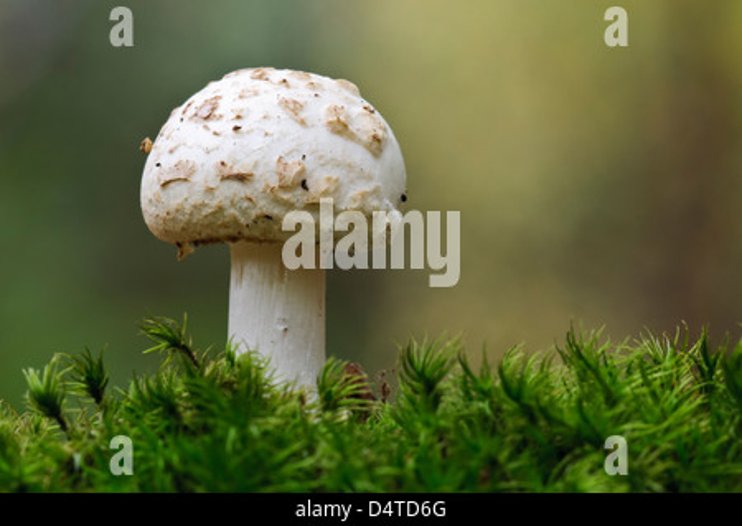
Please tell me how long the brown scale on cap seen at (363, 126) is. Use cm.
1.5

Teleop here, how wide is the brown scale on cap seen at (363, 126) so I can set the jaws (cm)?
0.7

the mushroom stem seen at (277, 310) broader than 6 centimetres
No

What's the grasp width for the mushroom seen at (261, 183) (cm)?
5.8

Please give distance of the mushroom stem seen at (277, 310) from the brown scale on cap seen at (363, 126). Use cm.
4.8

